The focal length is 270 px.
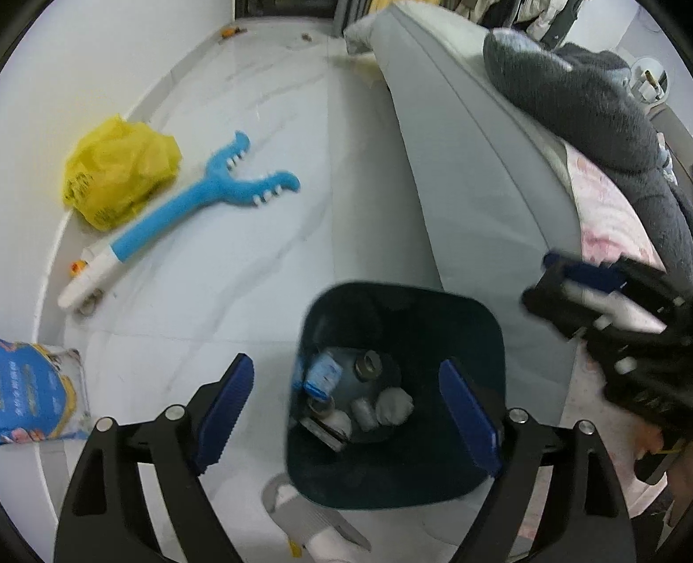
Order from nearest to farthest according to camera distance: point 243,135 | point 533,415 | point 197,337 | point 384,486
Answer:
point 533,415 < point 384,486 < point 197,337 < point 243,135

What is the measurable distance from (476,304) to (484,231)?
0.092 meters

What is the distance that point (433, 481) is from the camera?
0.238 metres

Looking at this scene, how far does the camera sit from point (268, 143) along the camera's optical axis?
69.9 cm

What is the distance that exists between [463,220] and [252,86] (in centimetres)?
98.5

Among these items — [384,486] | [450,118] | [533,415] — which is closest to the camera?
[533,415]

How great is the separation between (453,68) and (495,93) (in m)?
0.143

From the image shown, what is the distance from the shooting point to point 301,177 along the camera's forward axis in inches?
26.14

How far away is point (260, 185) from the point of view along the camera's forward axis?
58.8cm

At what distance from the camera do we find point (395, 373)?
50.4 centimetres

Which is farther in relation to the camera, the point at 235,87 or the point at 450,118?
the point at 235,87

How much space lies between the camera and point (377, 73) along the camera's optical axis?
0.991m

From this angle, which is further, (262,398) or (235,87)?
(235,87)

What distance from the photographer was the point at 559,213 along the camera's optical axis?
0.649ft

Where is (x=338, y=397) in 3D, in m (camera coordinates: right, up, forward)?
(-0.015, -0.211, 0.465)

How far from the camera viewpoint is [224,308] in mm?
505

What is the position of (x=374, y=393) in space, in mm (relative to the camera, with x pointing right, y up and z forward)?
(53, -210, 481)

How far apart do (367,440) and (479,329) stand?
30.5 centimetres

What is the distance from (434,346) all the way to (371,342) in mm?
124

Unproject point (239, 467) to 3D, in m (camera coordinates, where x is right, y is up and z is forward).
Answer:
(-0.201, -0.347, 0.394)

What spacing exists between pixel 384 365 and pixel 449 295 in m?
0.275

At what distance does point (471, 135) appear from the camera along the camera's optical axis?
314 millimetres

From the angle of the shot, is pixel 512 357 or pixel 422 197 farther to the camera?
pixel 422 197
